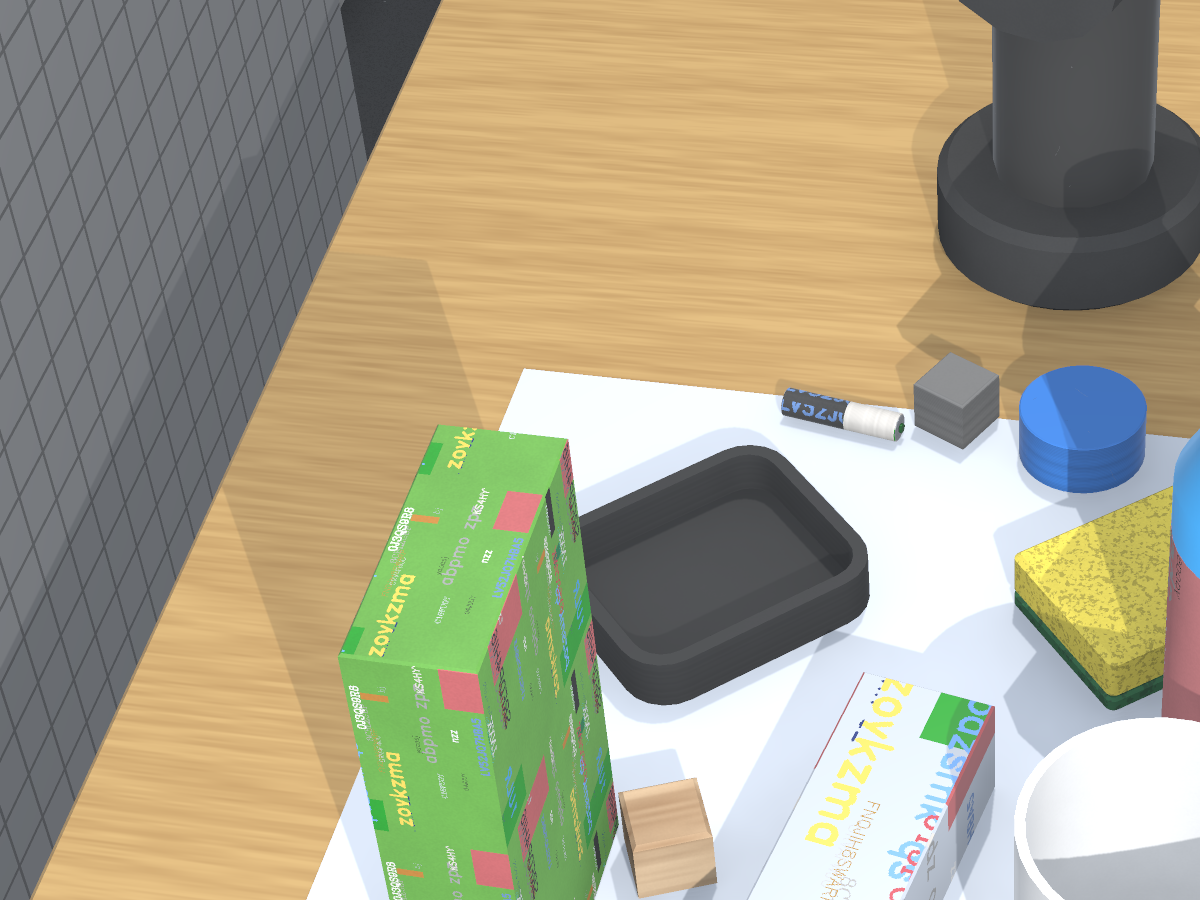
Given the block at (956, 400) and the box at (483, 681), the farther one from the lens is the block.
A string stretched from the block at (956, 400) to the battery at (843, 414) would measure 4.3cm.
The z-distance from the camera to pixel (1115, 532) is 103.4cm.
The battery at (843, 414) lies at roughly 111.1cm from the camera.
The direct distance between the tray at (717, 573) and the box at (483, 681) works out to 25.9cm.
